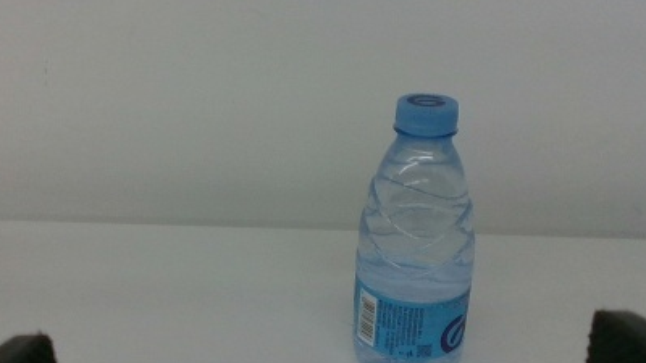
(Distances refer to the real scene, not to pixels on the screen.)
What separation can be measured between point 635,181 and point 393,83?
9.20 inches

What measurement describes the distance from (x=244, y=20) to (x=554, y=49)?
0.833ft

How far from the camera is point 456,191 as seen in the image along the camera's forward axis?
1.229 feet

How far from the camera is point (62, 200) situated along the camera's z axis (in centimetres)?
66.0

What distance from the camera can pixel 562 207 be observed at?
2.190 feet

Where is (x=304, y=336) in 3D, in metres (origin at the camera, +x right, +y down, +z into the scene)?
(-0.012, 0.102, 0.479)

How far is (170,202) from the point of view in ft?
2.174

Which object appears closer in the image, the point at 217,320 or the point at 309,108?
the point at 217,320

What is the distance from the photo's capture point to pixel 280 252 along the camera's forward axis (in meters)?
0.583

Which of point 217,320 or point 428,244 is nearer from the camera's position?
point 428,244

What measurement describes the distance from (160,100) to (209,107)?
0.042 m

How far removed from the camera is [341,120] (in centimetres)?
63.3

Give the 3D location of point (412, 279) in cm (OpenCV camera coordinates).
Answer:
(4.6, 5.0, 37.4)

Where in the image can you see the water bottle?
(417, 244)

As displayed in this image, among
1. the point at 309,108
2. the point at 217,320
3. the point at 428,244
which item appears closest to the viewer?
the point at 428,244

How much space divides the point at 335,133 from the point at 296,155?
0.040 metres

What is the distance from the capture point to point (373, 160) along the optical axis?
25.52 inches

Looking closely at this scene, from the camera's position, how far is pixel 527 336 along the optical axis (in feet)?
1.591
